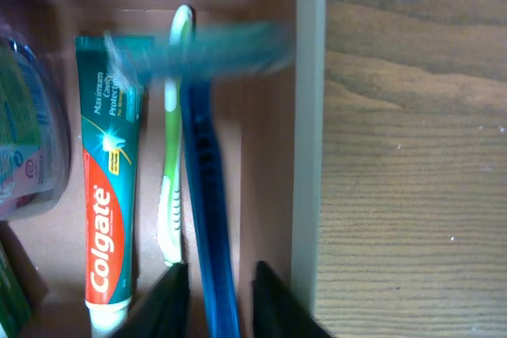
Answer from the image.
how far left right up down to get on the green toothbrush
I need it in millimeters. left by 13 mm, up by 69 mm
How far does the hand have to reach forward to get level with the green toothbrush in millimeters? 87 mm
